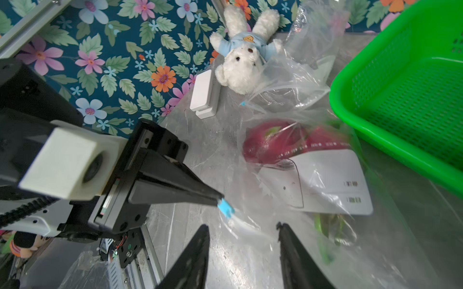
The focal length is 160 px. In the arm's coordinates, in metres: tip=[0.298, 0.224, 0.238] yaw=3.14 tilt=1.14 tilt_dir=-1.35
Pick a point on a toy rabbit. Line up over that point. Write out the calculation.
Toy rabbit: pixel (244, 57)
Spot straight below the gripper: (300, 256)
Offset right in the picture: about -0.036 m
Offset up in the picture: about 0.396 m
Picture right, in the arm's axes = (cos(yaw), sin(yaw)) = (cos(3.14), sin(3.14)) = (-1.000, 0.002)
Picture up, in the arm's axes = (-sin(yaw), cos(yaw)) = (-0.002, -1.000)
Move = offset right * picture right + offset up * picture up = -0.036 * (-1.000, 0.002) + 0.396 * (-0.002, -1.000) = (0.035, -0.396) m
Target = tip + move = (0.298, 0.224) + (0.035, -0.396) = (0.333, -0.172) m
Distance to move = sqrt(0.035^2 + (-0.396)^2) = 0.398 m
Lined up already (within 0.02 m)? 0.398 >= 0.02, so no
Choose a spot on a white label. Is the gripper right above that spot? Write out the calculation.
White label: pixel (333, 180)
Spot straight below the gripper: (300, 256)
Offset right in the picture: about 0.069 m
Offset up in the picture: about 0.064 m
Picture right, in the arm's axes = (cos(yaw), sin(yaw)) = (cos(3.14), sin(3.14)) = (-1.000, 0.002)
Picture up, in the arm's axes = (-sin(yaw), cos(yaw)) = (-0.002, -1.000)
Move = offset right * picture right + offset up * picture up = 0.069 * (-1.000, 0.002) + 0.064 * (-0.002, -1.000) = (-0.069, -0.064) m
Target = tip + move = (0.298, 0.224) + (-0.069, -0.064) = (0.229, 0.160) m
Distance to move = sqrt((-0.069)^2 + (-0.064)^2) = 0.094 m
Lined up (within 0.02 m)? 0.094 >= 0.02, so no
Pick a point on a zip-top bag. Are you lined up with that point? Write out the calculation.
Zip-top bag: pixel (370, 233)
Spot straight below the gripper: (300, 256)
Offset right in the picture: about 0.105 m
Offset up in the picture: about 0.024 m
Picture right, in the arm's axes = (cos(yaw), sin(yaw)) = (cos(3.14), sin(3.14)) = (-1.000, 0.002)
Picture up, in the arm's axes = (-sin(yaw), cos(yaw)) = (-0.002, -1.000)
Move = offset right * picture right + offset up * picture up = 0.105 * (-1.000, 0.002) + 0.024 * (-0.002, -1.000) = (-0.105, -0.024) m
Target = tip + move = (0.298, 0.224) + (-0.105, -0.024) = (0.193, 0.200) m
Distance to move = sqrt((-0.105)^2 + (-0.024)^2) = 0.108 m
Lined up (within 0.02 m)? 0.108 >= 0.02, so no
